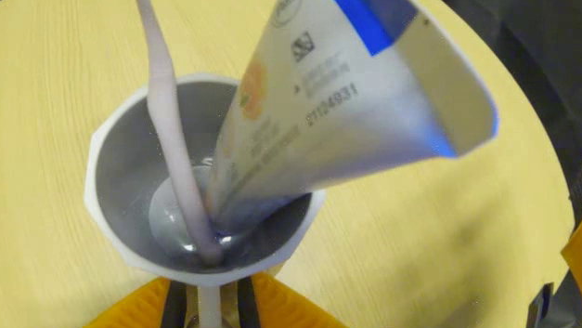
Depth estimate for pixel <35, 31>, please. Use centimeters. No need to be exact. 20 centimeters
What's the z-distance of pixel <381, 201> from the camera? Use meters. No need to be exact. 0.23 meters
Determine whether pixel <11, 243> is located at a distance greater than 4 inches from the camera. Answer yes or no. Yes
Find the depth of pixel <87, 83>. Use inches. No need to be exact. 8 inches
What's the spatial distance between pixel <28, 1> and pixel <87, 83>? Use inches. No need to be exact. 9 inches
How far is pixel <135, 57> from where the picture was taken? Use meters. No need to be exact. 0.22 meters
